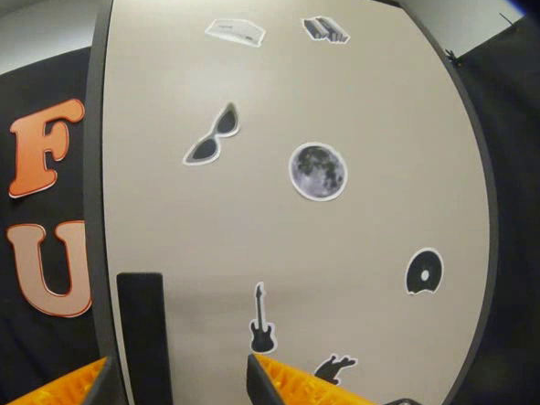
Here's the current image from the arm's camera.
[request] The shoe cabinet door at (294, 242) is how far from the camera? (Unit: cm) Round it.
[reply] That's 21 centimeters.
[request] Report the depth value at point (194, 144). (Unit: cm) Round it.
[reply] Roughly 20 centimeters from the viewpoint.
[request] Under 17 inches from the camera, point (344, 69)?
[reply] Yes
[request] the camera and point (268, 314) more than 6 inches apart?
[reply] Yes
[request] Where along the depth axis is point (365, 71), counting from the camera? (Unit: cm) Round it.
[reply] Around 23 centimeters.
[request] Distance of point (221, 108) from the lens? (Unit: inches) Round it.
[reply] Somewhere near 8 inches.
